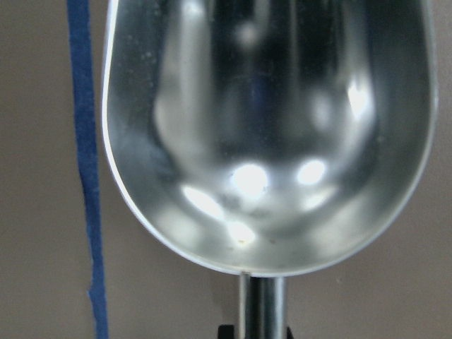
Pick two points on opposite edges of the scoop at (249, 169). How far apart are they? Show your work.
Actual size ~ 11.8 cm
Edges: (111, 169), (421, 169)
Size in pixels = 421 - 111 = 310 px
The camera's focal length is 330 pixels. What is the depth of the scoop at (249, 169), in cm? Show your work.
Depth = focal length * actual size / size in pixels = 330 * 11.8 / 310 = 12.6 cm
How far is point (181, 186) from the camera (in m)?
0.13
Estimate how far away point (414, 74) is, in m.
0.13
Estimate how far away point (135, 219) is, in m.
0.16
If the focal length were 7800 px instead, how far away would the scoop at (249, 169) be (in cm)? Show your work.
Depth = focal length * actual size / size in pixels = 7800 * 11.8 / 310 = 296.9 cm
